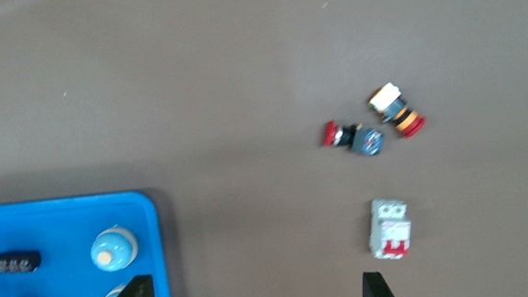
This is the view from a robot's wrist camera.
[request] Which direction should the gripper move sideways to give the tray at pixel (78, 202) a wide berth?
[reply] right
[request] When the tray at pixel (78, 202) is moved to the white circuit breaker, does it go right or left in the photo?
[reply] right
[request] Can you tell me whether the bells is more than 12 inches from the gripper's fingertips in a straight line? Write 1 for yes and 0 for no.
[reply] 1
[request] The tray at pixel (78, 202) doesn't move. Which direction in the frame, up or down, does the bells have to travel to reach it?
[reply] up
